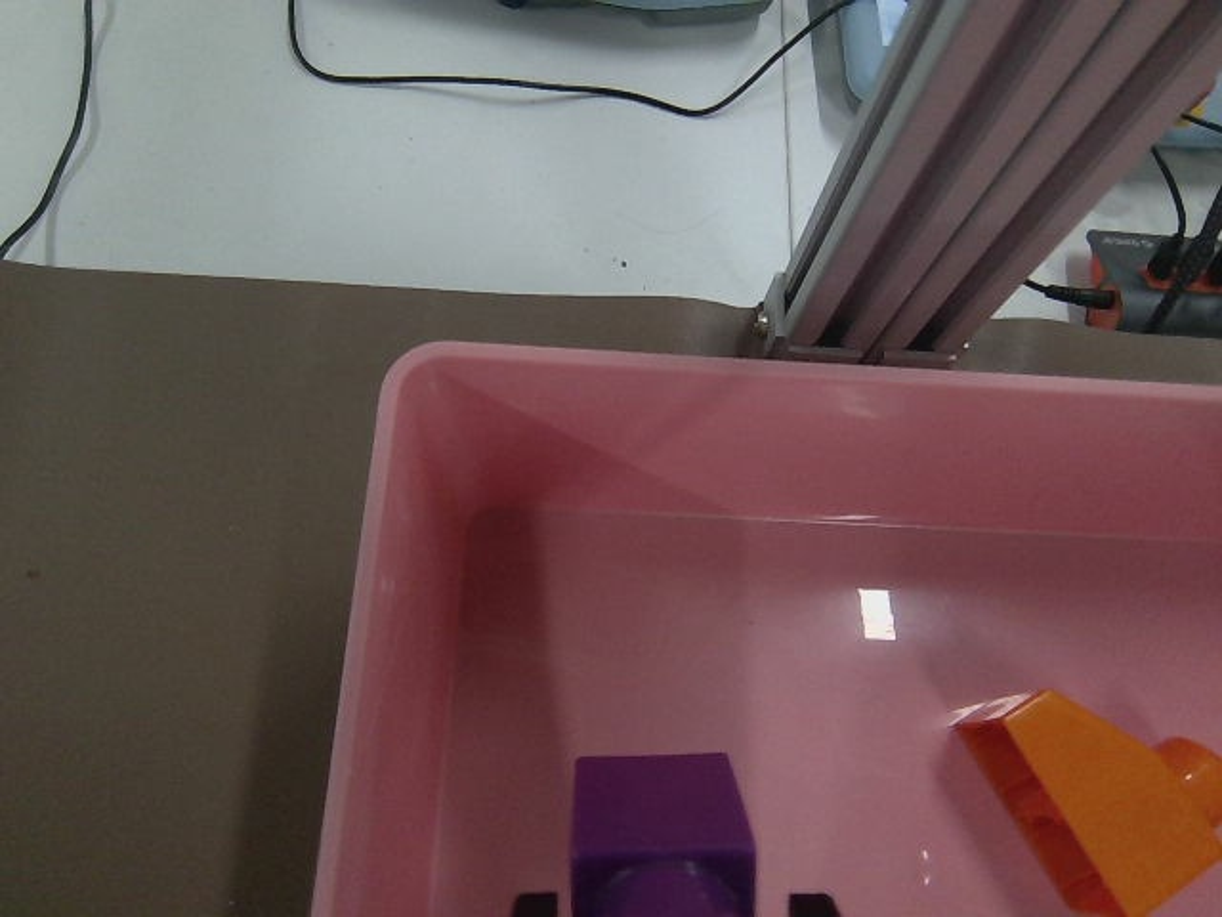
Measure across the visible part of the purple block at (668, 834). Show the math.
Physical size ≈ 2.9 cm
Opposite edges: (573, 834), (751, 834)
Size in the image = 751 − 573 = 178 px
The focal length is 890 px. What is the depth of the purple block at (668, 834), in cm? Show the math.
Distance from the camera = focal length × physical size / size in the image = 890 × 2.9 / 178 = 14.5 cm
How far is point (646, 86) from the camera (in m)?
0.511
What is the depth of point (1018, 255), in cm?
25.3
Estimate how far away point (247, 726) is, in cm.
27.9
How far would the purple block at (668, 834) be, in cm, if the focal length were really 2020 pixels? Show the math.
Distance from the camera = focal length × physical size / size in the image = 2020 × 2.9 / 178 = 32.9 cm
